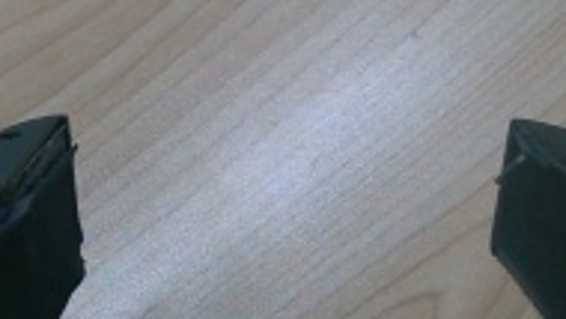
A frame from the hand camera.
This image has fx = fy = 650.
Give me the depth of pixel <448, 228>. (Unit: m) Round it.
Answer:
roughly 0.16 m
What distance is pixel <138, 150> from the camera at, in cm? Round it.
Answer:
roughly 16 cm
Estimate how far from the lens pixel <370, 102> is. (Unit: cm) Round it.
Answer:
roughly 17 cm
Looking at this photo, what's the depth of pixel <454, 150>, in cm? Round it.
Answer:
roughly 16 cm
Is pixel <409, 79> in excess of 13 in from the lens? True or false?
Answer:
false
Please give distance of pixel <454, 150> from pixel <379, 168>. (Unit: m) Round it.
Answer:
roughly 0.02 m
